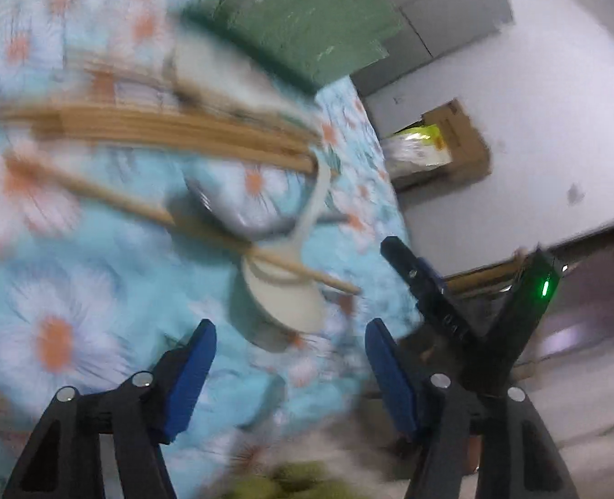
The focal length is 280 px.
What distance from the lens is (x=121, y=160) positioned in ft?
0.357

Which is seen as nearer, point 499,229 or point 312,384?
point 312,384

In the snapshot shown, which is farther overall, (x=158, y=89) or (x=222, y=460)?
(x=158, y=89)

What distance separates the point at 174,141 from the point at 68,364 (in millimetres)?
122

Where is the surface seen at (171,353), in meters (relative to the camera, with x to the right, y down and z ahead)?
(-0.046, 0.036, 0.083)

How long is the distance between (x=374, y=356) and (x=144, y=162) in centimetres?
13.9

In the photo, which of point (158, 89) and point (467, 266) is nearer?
point (158, 89)

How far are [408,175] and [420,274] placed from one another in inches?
70.76

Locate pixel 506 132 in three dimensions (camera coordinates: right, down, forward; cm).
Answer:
(138.5, -80.7, 144.2)

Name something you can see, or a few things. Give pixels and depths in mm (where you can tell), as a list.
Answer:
- spoon bowl (215, 201)
- cream ladle (288, 296): 173 mm

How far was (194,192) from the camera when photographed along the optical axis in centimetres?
13.4

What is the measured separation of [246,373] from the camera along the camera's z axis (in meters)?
0.136

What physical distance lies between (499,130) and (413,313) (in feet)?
6.248

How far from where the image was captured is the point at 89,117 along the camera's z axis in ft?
0.316

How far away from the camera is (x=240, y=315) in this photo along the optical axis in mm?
144

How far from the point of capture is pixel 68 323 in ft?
0.252

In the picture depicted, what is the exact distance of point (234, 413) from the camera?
0.122 metres

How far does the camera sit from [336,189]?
10.26 inches
